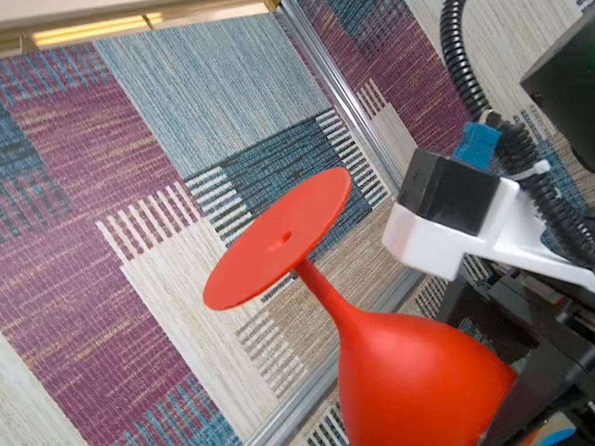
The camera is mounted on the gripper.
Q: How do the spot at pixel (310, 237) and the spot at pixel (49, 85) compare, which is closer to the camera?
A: Of the spot at pixel (310, 237) and the spot at pixel (49, 85), the camera is closer to the spot at pixel (310, 237).
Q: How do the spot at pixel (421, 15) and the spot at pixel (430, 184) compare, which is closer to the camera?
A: Of the spot at pixel (421, 15) and the spot at pixel (430, 184), the camera is closer to the spot at pixel (430, 184).
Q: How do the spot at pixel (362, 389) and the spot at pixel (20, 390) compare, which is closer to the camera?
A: Of the spot at pixel (362, 389) and the spot at pixel (20, 390), the camera is closer to the spot at pixel (362, 389).
